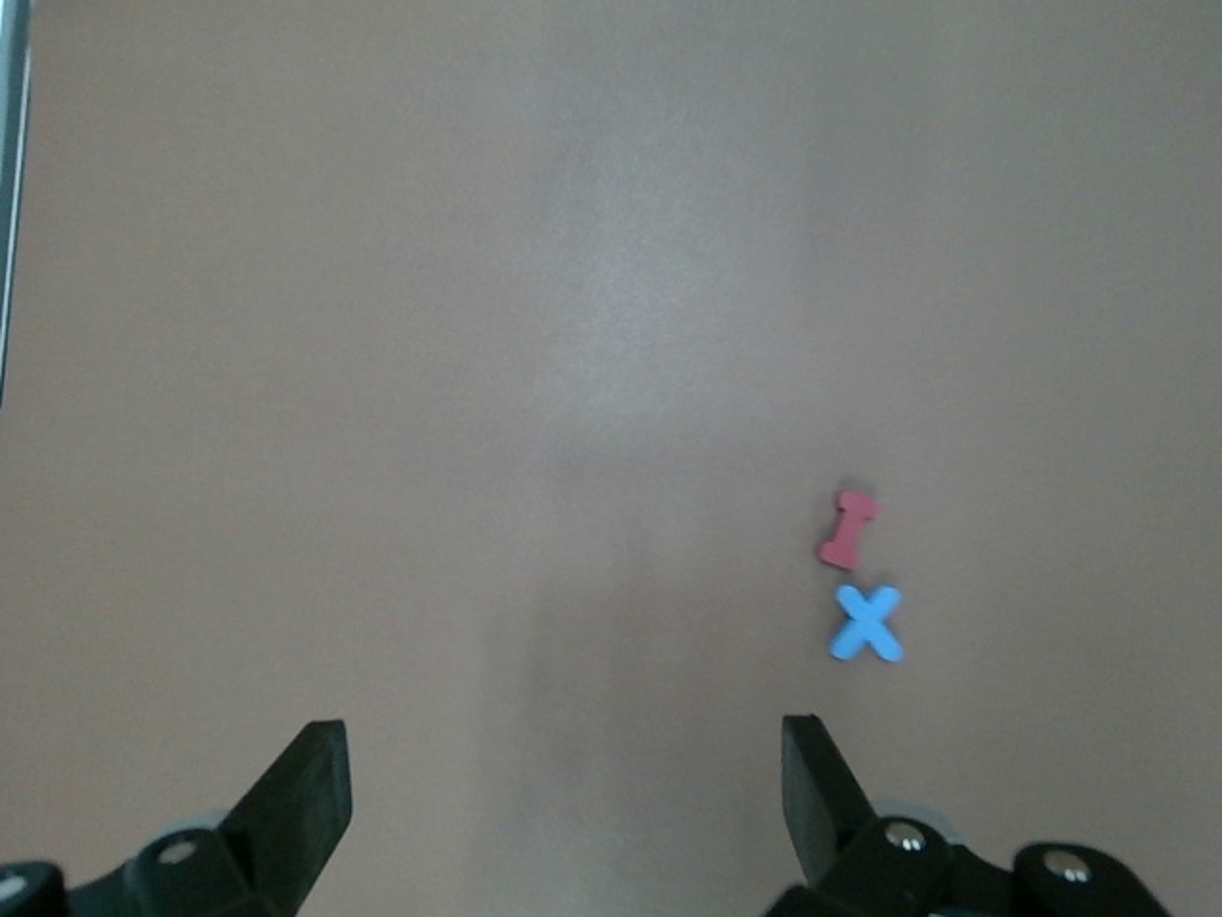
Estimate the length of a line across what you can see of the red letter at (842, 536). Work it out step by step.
Real size: about 3.3 cm
Endpoints: (832, 565), (860, 492)
Size in the image = sqrt((860 - 832)^2 + (565 - 492)^2) = 78 px
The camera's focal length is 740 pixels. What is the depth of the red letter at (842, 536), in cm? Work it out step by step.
Distance = focal length * real size / size in the image = 740 * 3.3 / 78 = 31.3 cm
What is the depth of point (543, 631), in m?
0.33
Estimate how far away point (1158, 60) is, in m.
0.31
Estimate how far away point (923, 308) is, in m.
0.32
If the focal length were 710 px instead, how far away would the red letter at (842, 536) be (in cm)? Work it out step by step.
Distance = focal length * real size / size in the image = 710 * 3.3 / 78 = 30.0 cm
